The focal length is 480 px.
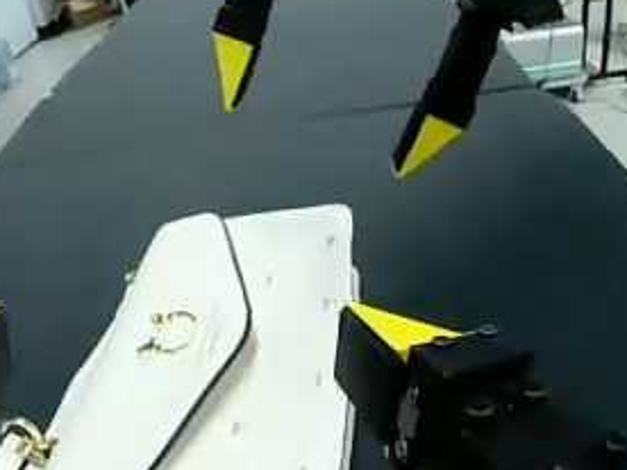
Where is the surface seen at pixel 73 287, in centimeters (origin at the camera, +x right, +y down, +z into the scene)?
(-18.7, 4.7, 34.9)

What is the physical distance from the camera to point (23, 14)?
156.58 inches

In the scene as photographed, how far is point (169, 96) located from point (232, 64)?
17.21 inches

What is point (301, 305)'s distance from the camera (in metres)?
0.255

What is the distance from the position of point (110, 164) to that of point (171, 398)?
35.9 cm

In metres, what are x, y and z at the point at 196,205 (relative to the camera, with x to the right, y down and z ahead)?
(-0.104, -0.026, 0.420)

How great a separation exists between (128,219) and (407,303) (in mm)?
257

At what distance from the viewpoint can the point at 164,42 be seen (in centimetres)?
82.5

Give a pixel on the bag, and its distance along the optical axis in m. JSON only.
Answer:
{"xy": [228, 389], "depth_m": 0.217}

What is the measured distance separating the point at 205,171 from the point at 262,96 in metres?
0.164

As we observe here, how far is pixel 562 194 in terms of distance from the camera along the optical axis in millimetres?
372

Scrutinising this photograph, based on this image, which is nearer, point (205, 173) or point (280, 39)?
point (205, 173)

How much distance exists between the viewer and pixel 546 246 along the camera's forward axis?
1.098ft

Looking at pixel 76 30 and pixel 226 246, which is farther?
pixel 76 30

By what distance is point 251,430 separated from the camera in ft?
0.657

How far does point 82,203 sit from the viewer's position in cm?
44.1

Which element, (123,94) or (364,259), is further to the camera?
(123,94)

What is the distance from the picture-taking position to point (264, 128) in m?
0.513

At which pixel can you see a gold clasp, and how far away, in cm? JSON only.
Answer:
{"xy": [166, 328], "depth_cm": 24.4}
